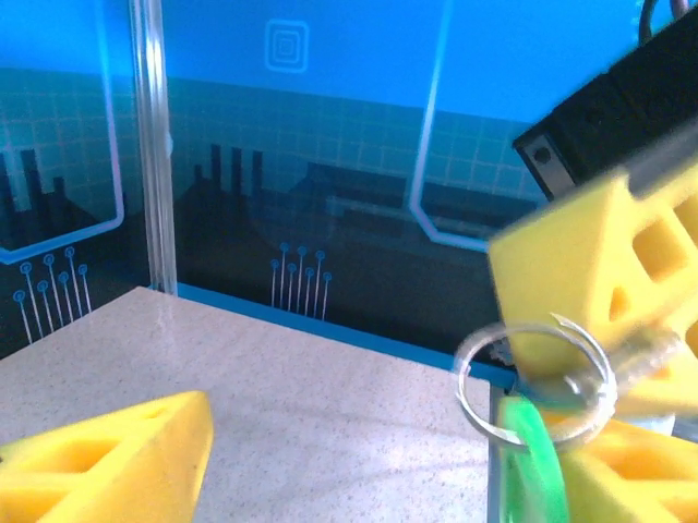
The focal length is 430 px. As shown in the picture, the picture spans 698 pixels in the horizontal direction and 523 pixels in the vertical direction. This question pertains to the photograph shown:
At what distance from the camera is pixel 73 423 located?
0.529m

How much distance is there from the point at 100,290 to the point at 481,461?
69.8 centimetres

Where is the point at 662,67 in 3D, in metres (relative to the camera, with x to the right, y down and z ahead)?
(0.080, -0.050, 0.108)

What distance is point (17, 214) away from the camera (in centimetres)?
60.4

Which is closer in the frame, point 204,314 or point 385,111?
point 385,111

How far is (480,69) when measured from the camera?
0.600 meters

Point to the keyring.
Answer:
(534, 381)

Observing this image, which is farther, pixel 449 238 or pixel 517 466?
pixel 449 238

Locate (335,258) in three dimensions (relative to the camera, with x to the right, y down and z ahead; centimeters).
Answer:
(-2.5, -0.4, 77.8)

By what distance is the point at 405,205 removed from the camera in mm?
703

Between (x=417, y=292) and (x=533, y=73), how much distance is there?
1.252ft

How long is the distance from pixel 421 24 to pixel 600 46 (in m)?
0.238

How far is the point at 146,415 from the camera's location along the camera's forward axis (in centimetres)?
7.8

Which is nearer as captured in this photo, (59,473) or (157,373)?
(59,473)

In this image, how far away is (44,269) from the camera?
2.164ft

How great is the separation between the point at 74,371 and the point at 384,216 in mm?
529

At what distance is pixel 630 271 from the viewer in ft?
0.245

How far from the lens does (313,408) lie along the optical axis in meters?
0.598
